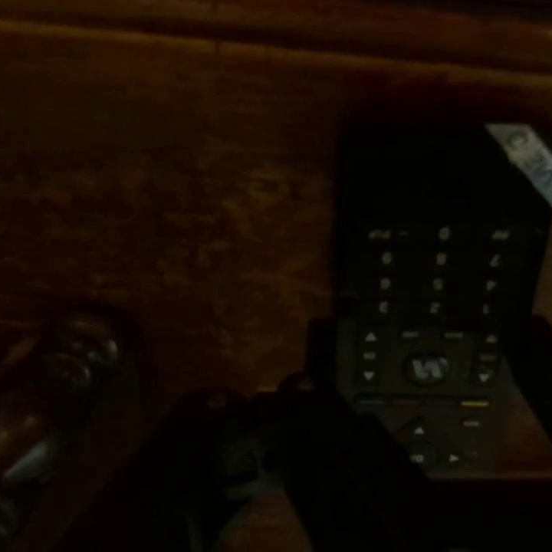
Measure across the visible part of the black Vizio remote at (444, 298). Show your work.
True span ≈ 5.1 cm
Edge pixels: (336, 292), (532, 303)
Span in the image = √((532 - 336)² + (303 - 292)²) = 196 px
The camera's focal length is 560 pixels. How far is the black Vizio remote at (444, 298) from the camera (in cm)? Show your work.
Depth = focal length × true span / span in the image = 560 × 5.1 / 196 = 14.6 cm
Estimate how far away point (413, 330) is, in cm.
15.2
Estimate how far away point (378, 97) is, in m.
0.147
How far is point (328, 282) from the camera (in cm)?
17.8
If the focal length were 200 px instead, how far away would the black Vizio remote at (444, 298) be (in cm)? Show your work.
Depth = focal length × true span / span in the image = 200 × 5.1 / 196 = 5.2 cm
